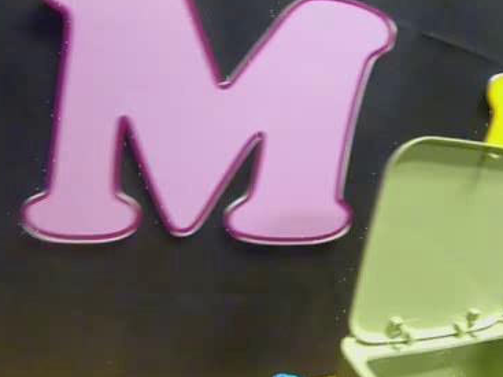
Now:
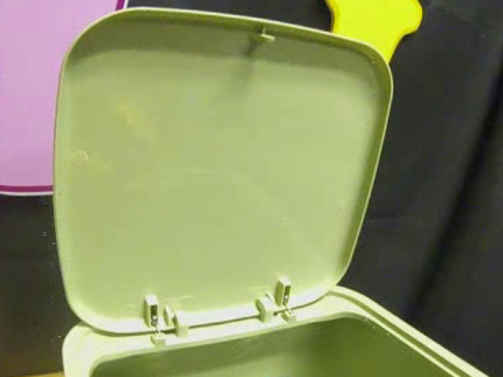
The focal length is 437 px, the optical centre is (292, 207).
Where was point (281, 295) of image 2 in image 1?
[470, 320]
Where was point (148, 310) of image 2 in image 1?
[392, 327]
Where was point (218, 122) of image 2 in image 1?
[458, 207]
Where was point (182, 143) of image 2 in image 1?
[438, 220]
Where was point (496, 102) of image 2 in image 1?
out of view
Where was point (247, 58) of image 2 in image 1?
[478, 167]
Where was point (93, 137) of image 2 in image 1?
[392, 215]
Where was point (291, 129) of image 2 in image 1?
[495, 211]
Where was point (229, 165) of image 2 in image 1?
[460, 234]
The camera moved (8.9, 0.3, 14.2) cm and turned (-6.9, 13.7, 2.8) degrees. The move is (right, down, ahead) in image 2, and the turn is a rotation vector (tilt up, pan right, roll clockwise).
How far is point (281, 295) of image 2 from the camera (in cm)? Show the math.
Match in image 1: (470, 320)
Lens distortion: too large to triangulate
Depth ≈ 28.7 cm
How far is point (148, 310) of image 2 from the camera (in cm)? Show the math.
Match in image 1: (392, 327)
Lens distortion: too large to triangulate
Depth ≈ 23.8 cm
